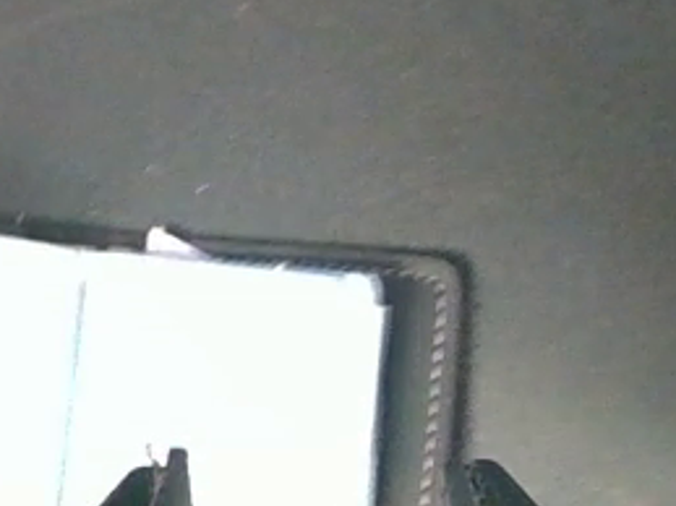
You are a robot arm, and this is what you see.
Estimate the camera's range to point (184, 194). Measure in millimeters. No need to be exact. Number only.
203
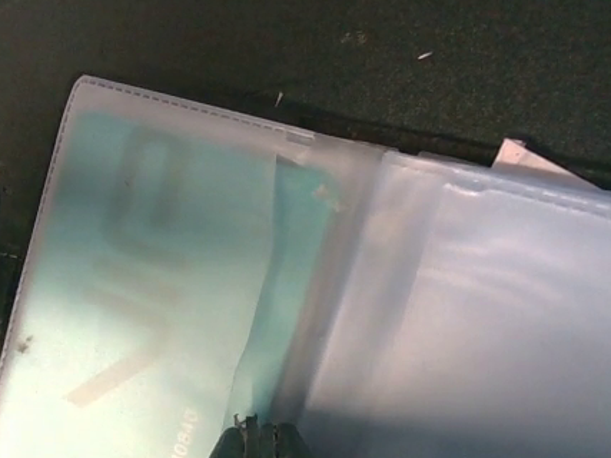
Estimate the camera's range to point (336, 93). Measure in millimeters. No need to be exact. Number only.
99
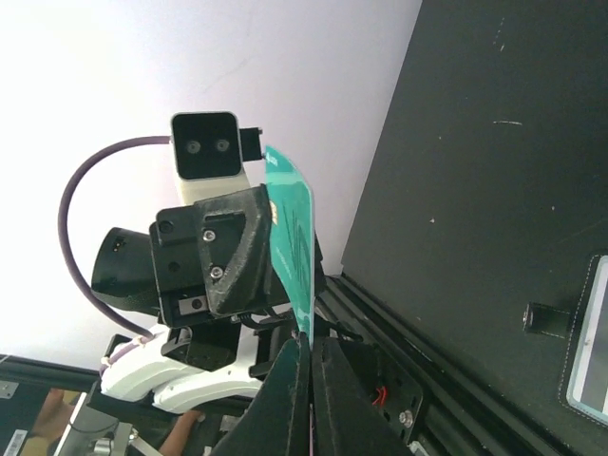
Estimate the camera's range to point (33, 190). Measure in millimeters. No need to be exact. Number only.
620
